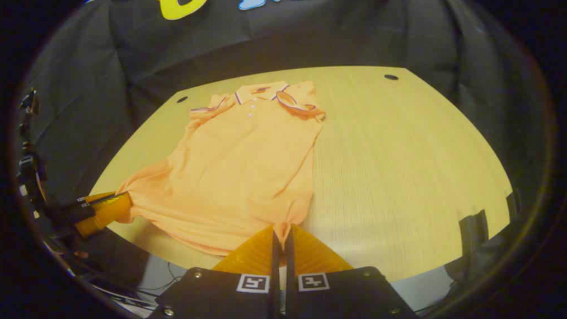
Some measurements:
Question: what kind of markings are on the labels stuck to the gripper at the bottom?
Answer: They have black and white square marker patterns, like fiducial tags.

Question: Could you tell me how far apart the point at <368, 183> and the table at <415, 169> really are?
Answer: 9.8 cm.

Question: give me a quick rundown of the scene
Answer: An orange short-sleeved polo shirt is spread out on a light wood-look table, with dark fabric hanging behind it. A gripper with orange fingers is at the bottom by the shirt's hem, and another orange-tipped gripper is at the hem's left corner.

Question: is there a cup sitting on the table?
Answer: No, there's no cup on the table.

